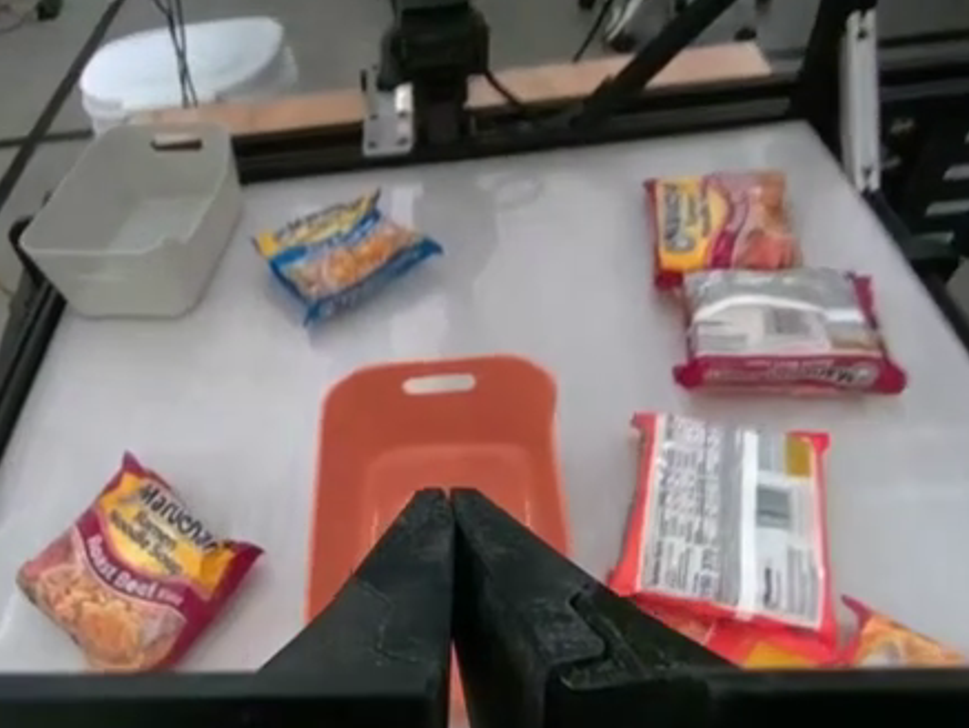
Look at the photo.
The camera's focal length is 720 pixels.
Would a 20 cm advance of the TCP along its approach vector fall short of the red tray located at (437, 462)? yes
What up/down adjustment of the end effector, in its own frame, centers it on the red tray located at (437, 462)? down 15.7 cm
